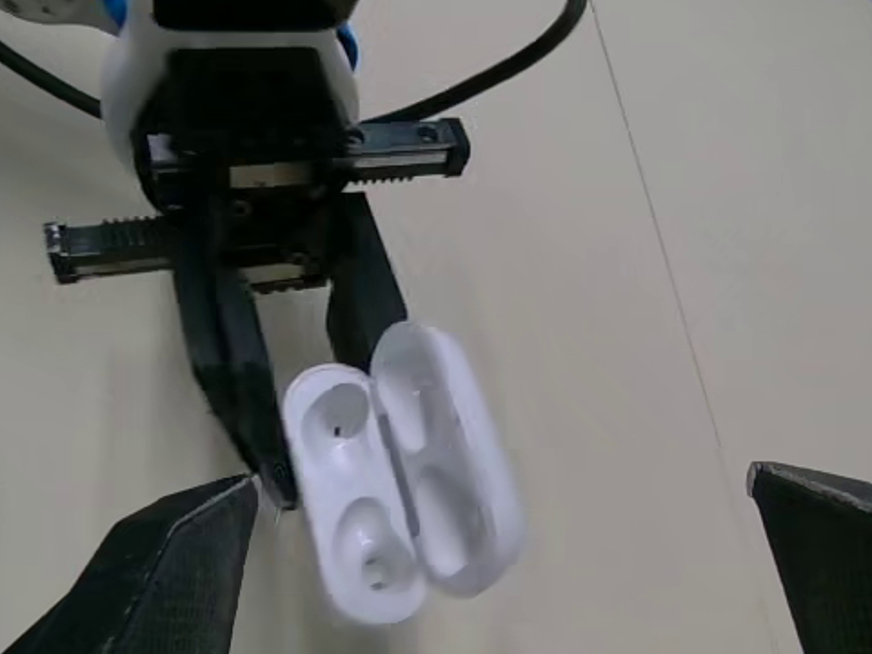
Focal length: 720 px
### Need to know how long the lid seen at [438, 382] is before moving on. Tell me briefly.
Tip to tip, the lid seen at [438, 382] measures about 54 millimeters.

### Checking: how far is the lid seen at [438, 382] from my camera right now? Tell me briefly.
The distance from the camera to the lid seen at [438, 382] is 136 millimeters.

